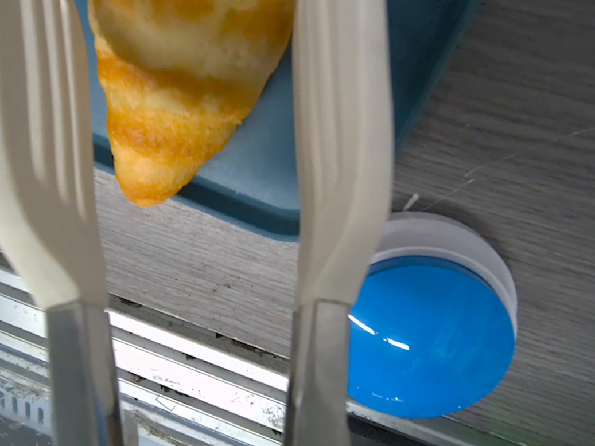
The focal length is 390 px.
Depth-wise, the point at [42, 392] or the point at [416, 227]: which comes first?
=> Closer: the point at [416, 227]
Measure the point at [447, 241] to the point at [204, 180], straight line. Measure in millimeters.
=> 103 millimetres or so.
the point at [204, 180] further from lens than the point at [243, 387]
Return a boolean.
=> False
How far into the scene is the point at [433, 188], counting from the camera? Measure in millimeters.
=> Estimated at 178 millimetres.
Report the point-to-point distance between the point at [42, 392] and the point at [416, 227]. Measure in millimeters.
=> Looks like 254 millimetres.
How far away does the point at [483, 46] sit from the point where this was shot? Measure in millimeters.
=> About 161 millimetres from the camera.
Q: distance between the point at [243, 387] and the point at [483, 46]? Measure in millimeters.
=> They're about 187 millimetres apart.
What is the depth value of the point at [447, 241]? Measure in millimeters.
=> Somewhere near 166 millimetres.
